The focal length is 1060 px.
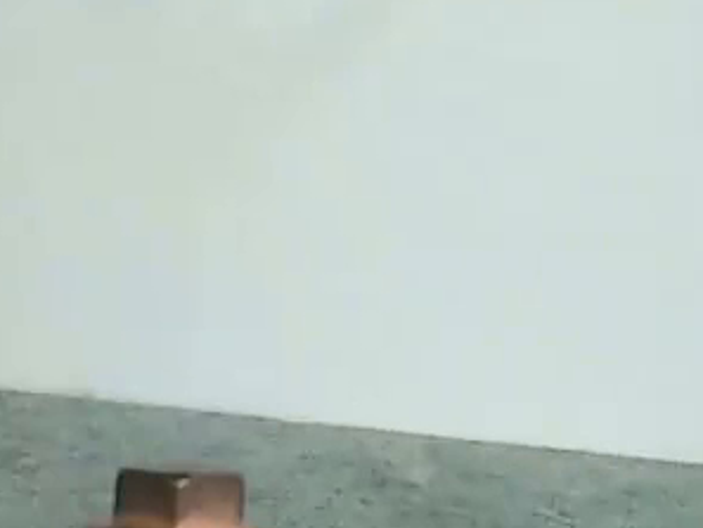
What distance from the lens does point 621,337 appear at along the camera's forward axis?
0.440m

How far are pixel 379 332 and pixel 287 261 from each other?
0.049m

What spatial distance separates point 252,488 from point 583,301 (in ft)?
0.496

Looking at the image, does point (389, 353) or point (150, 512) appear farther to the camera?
point (389, 353)

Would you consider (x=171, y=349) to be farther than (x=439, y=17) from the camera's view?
Yes

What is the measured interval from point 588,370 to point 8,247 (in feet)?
0.836

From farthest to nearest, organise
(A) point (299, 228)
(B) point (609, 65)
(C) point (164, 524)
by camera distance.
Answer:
(A) point (299, 228), (B) point (609, 65), (C) point (164, 524)

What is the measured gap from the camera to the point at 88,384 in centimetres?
48.2

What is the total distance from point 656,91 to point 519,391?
128 millimetres

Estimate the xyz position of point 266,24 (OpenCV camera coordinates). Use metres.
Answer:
(-0.033, -0.092, 0.423)

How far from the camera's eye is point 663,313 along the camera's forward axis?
1.428 feet

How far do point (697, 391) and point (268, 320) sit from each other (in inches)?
6.90

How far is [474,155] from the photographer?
0.427 m

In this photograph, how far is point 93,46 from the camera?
43.4 centimetres

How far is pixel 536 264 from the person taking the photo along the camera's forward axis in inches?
17.17

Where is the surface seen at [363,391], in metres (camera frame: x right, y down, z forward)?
(0.005, 0.055, 0.462)

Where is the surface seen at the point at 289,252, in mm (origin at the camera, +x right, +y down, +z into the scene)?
(-26, -5, 449)

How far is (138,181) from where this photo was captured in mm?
449

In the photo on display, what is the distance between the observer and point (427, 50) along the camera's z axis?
418mm

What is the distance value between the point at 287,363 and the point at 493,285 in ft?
0.308

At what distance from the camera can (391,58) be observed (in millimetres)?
420

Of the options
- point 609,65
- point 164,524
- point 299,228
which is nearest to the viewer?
point 164,524

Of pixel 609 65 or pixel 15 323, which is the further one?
pixel 15 323
